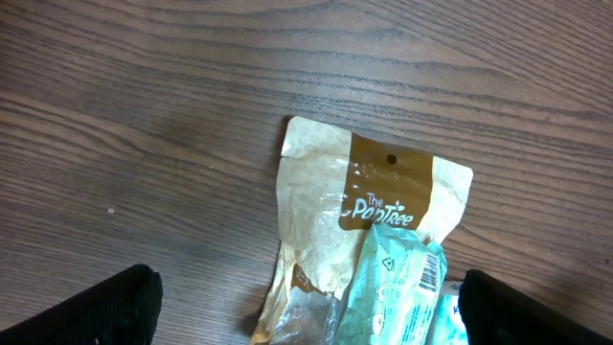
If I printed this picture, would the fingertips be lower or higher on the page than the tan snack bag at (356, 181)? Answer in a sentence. The fingertips are lower in the picture.
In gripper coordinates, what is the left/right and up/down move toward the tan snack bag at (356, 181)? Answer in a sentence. It's 1.3 in right and 0.8 in down.
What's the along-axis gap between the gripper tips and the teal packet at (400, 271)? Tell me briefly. Approx. 3.2 in.
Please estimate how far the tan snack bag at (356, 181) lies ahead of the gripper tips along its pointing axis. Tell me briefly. 4.2 in from the fingertips.
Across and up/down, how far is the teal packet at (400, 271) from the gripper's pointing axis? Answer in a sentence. You'd move 2.4 in right and 2.9 in down.
